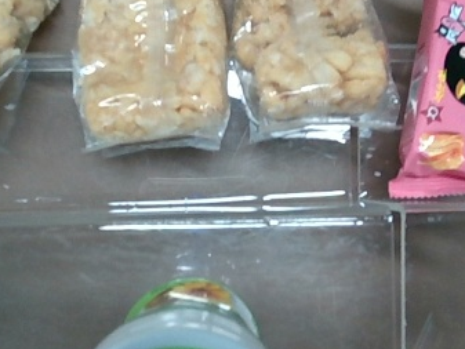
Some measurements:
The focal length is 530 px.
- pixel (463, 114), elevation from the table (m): 0.067
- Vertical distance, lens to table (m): 0.289
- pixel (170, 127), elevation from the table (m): 0.053
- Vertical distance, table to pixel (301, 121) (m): 0.053
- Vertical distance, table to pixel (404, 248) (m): 0.000
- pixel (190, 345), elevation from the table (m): 0.171
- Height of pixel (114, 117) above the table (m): 0.050
